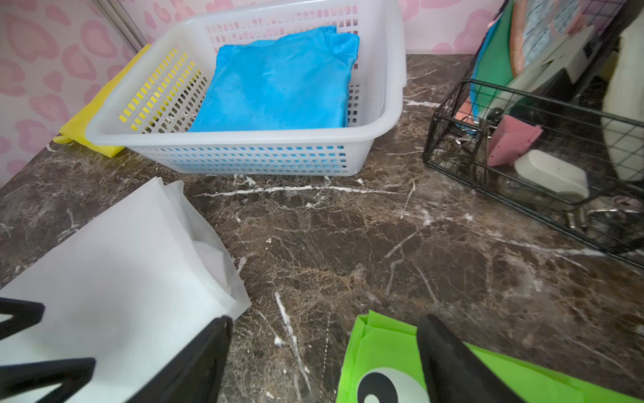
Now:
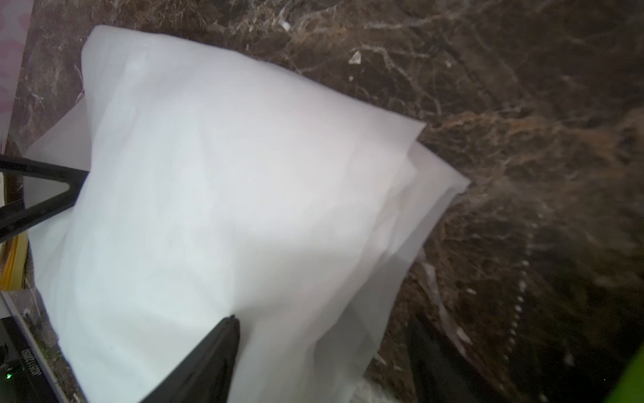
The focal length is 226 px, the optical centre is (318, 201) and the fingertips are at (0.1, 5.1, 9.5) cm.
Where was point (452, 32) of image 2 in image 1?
[304, 237]
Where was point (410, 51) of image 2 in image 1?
[290, 241]
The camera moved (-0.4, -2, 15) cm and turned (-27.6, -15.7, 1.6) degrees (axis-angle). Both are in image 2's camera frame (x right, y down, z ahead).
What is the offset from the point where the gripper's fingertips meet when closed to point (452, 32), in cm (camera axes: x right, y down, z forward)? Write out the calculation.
Same point in image 1: (304, 237)
Lens distortion: small, but non-square pixels can throw off triangulation
Estimated depth ~ 9.9 cm
Right of the camera ~ 5.9 cm
Down from the camera ~ -7.0 cm
From the fingertips = (right, down, depth) - fingertips = (5.9, -7.0, 9.9) - (0.1, 5.1, 9.5) = (5.8, -12.1, 0.4) cm
Between the fingers? no
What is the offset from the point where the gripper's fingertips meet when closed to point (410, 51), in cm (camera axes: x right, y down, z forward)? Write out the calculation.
Same point in image 1: (290, 241)
Lens distortion: small, but non-square pixels can throw off triangulation
Estimated depth ~ 10.6 cm
Right of the camera ~ 4.3 cm
Down from the camera ~ -6.6 cm
From the fingertips = (right, down, depth) - fingertips = (4.3, -6.6, 10.6) - (0.1, 5.1, 9.5) = (4.2, -11.7, 1.1) cm
Between the fingers? no
